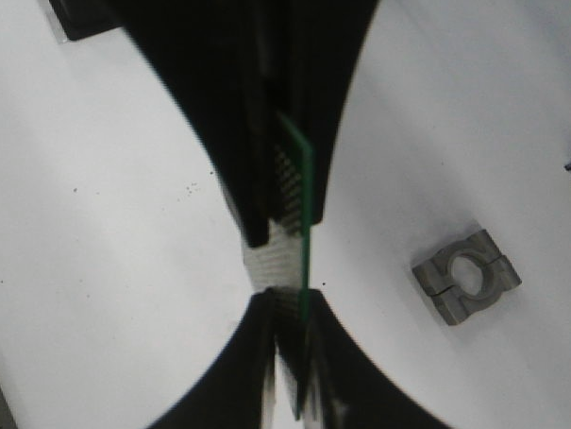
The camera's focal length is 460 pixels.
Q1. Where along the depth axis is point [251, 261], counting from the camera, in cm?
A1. 13.9 centimetres.

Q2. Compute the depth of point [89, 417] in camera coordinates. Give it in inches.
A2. 9.0 inches.

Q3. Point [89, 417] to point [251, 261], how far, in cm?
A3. 15.0 centimetres.

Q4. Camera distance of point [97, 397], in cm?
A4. 23.3 centimetres.

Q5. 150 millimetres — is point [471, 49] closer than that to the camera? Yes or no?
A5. No.

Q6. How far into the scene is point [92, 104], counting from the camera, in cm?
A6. 27.6 centimetres.

